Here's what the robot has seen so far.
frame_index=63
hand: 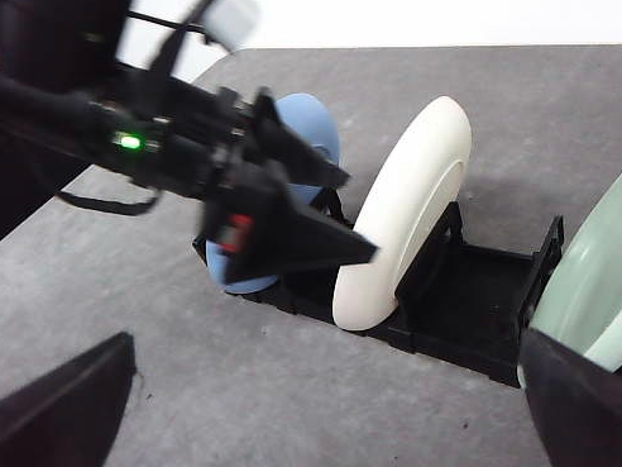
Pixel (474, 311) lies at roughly 0.479 metres from the camera.
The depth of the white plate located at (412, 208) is 0.367 metres.
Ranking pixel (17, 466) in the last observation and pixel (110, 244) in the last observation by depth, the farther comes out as pixel (110, 244) in the last observation.
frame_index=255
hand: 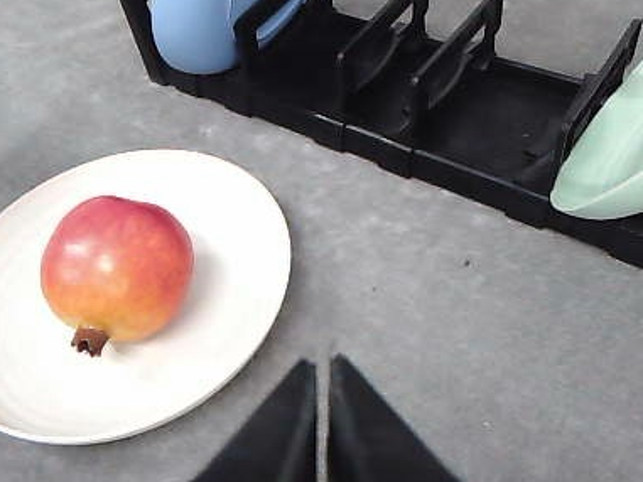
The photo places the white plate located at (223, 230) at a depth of 0.469 metres.
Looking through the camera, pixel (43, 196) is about 0.492 metres away.
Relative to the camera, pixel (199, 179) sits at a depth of 0.489 metres.
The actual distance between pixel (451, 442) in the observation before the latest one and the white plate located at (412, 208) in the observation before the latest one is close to 0.177 metres.
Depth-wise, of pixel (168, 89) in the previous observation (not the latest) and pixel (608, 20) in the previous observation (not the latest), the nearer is pixel (168, 89) in the previous observation (not the latest).
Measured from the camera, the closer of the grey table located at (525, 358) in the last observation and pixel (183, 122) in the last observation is the grey table located at (525, 358) in the last observation.
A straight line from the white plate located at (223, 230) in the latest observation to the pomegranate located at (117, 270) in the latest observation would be 0.102 metres long.
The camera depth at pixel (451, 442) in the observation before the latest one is 0.417 metres.
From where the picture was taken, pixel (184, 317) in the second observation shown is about 0.436 metres away.
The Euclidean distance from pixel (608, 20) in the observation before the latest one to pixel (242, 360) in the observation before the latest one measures 0.580 metres.
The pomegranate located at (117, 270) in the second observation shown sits 0.378 metres from the camera.
